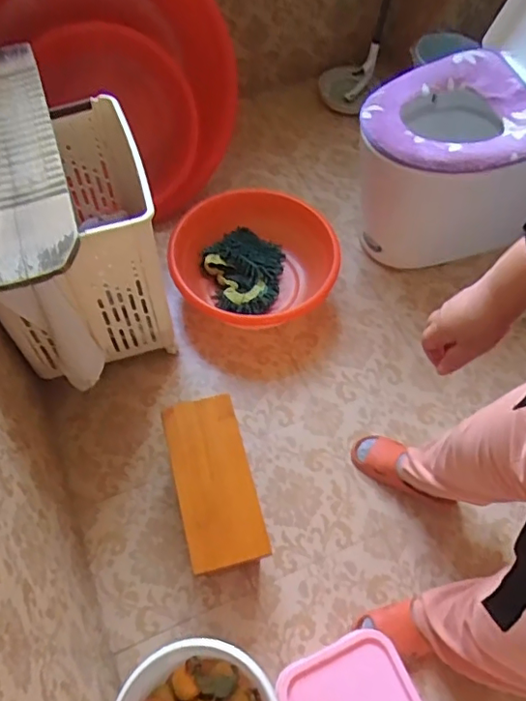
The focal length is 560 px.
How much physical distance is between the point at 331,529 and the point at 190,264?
0.757m

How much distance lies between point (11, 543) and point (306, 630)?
0.635 m

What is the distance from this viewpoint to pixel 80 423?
1349mm

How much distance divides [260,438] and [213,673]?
19.53 inches

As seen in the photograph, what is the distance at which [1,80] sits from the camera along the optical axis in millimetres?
1194

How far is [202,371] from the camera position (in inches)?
56.03

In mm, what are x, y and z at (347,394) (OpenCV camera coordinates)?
(210, 108, 1393)

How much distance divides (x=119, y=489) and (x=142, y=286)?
1.508 feet

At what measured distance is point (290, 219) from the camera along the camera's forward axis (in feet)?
5.037

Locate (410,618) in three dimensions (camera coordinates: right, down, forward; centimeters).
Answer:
(28.7, 52.0, 109.4)

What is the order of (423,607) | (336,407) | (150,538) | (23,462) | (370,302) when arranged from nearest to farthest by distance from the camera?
(23,462), (423,607), (150,538), (336,407), (370,302)

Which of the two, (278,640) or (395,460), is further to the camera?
(395,460)

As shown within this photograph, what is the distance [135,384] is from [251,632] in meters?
0.631

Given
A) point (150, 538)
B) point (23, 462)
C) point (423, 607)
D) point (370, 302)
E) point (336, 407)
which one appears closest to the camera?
point (23, 462)

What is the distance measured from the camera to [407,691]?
0.898 m

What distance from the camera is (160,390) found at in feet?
4.526

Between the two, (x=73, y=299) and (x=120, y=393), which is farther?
(x=120, y=393)

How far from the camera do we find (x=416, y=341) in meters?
1.446

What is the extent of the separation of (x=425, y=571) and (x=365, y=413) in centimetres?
37.6

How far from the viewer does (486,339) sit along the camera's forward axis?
0.537 metres

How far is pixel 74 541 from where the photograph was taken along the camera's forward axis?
117.5 centimetres

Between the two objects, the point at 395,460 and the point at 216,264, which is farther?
the point at 216,264

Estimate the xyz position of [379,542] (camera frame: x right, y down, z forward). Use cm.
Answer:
(25.1, 41.5, 121.3)
